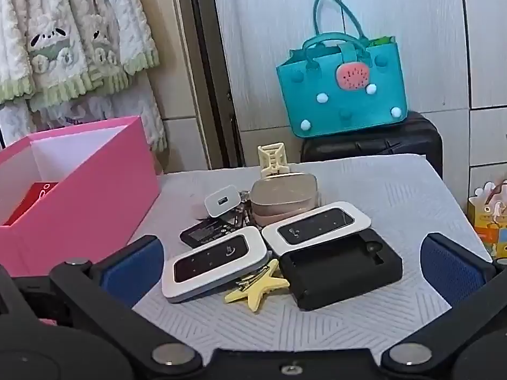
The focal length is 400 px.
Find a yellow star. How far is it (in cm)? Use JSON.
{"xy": [265, 281], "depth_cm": 30.3}
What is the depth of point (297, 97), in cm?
97.1
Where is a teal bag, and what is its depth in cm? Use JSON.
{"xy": [349, 87], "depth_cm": 93.6}
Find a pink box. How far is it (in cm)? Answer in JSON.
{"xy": [100, 164], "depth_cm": 37.2}
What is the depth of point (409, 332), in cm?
24.5
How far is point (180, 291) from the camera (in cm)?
30.5
